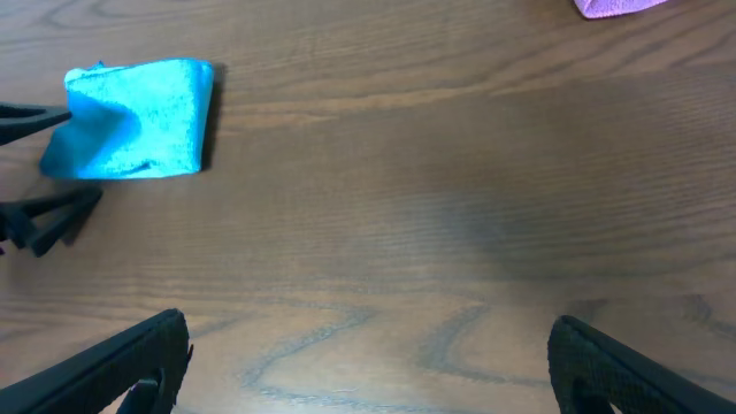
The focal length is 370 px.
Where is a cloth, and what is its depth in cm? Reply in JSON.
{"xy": [131, 137], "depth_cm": 36.2}
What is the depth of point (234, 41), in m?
0.42
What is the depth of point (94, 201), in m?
0.38
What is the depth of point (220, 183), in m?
0.35
